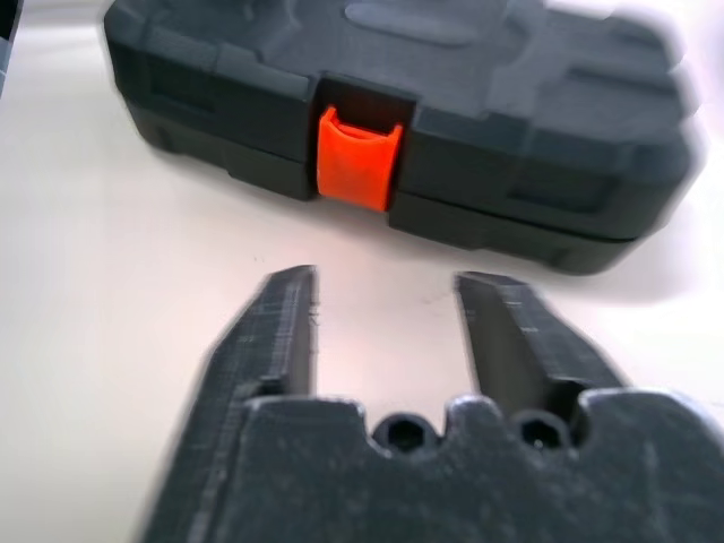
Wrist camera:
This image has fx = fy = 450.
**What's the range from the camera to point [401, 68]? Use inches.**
6.3

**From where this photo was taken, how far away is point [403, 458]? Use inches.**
2.1

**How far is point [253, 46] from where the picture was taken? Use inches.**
6.5

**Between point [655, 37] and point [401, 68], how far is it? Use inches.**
4.8

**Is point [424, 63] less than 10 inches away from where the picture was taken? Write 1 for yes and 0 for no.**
1

